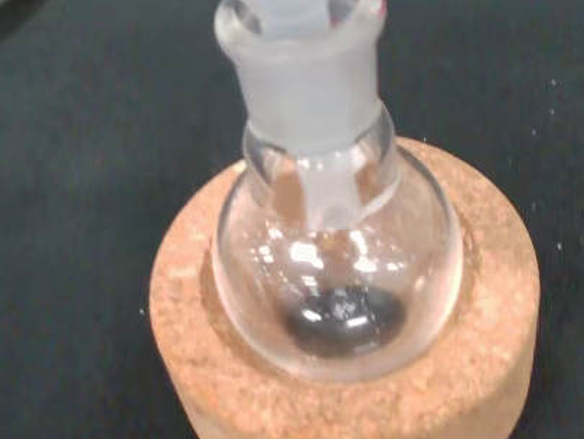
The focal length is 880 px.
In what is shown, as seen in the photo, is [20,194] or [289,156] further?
[20,194]

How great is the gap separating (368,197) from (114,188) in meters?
0.11

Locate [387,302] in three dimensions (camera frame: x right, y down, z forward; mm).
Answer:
(17, 15, 161)

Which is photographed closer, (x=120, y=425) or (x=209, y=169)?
(x=120, y=425)

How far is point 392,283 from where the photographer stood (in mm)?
161

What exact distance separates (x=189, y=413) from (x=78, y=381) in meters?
0.04

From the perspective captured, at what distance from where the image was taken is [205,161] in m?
0.24

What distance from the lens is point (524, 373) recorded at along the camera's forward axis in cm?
17.4

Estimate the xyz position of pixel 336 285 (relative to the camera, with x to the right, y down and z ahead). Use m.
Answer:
(0.008, 0.012, 0.159)

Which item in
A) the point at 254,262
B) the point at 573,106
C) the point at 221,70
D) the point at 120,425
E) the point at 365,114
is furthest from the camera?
the point at 221,70

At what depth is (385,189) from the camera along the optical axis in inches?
6.16

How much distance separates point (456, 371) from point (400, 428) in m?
0.01

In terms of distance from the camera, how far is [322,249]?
15.8 cm

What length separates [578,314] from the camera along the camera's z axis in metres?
0.20

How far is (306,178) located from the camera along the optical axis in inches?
5.86

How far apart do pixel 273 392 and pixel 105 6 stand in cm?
18.1

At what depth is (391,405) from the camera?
15.9cm

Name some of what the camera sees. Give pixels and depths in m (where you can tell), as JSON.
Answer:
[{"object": "round-bottom flask", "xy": [338, 247], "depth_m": 0.158}, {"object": "cork ring stand", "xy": [349, 416]}]
